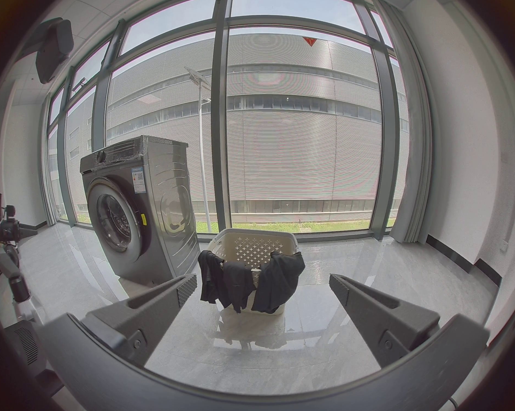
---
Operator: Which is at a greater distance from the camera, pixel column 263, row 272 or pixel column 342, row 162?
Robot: Pixel column 342, row 162
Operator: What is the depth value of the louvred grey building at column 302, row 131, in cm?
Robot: 101.0 centimeters
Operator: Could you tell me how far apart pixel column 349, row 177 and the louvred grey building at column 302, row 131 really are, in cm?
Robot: 57.4 centimeters
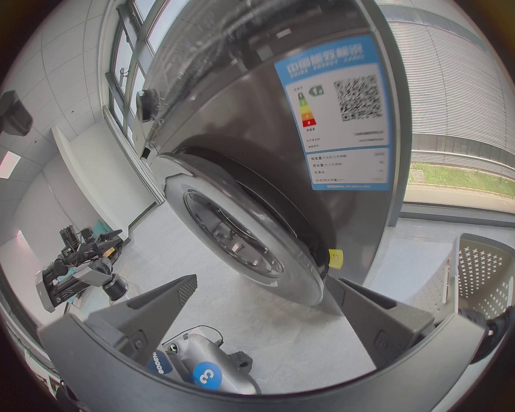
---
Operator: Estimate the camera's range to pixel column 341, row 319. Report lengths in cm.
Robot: 39.8 centimeters
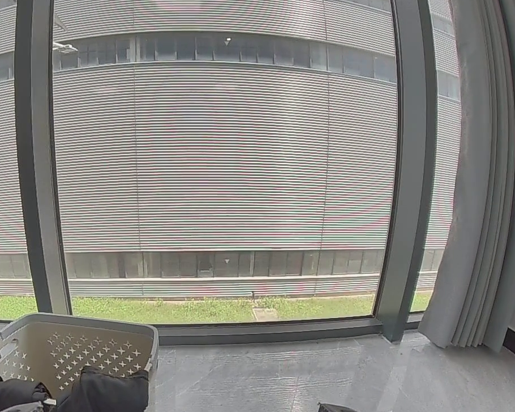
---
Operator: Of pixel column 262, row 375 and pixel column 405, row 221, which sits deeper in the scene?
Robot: Pixel column 405, row 221
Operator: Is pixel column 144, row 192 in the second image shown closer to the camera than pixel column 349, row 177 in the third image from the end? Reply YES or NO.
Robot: NO
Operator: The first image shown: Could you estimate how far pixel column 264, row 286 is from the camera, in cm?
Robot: 44.1 centimeters
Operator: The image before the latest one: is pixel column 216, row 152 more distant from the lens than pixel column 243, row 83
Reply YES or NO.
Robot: YES
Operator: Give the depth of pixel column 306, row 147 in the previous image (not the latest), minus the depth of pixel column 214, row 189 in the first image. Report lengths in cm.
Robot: -91.0 centimeters
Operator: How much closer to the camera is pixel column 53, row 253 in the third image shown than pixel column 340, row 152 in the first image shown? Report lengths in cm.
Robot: 14.4 centimeters
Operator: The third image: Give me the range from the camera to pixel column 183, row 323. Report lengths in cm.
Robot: 116.2 centimeters
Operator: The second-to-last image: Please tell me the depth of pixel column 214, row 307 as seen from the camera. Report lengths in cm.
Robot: 64.7 centimeters
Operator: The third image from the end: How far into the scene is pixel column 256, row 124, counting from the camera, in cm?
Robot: 100.5 centimeters
